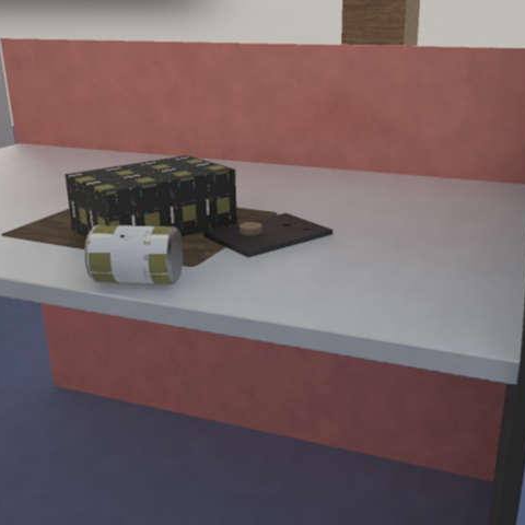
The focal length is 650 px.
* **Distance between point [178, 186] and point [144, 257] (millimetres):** 217
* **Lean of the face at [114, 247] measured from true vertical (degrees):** 34
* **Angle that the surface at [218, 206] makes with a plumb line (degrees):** 0
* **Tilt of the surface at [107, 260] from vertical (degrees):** 7
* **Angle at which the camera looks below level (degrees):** 21
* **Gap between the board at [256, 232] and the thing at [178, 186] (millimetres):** 22
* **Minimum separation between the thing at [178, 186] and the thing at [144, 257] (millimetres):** 60
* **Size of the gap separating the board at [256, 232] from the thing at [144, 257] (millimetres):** 101
